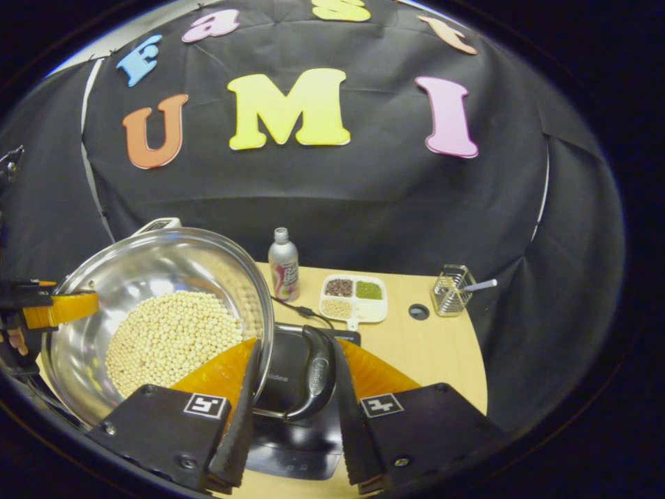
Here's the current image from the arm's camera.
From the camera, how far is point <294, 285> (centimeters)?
I'd say 51.7 centimeters.
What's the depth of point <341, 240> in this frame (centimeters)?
Somewhere near 73.3 centimeters.
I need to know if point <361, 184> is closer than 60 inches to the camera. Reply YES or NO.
YES
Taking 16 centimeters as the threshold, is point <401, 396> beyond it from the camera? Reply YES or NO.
NO
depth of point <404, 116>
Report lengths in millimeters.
It's 501 millimeters away.
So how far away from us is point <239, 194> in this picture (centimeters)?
That's 66.7 centimeters.
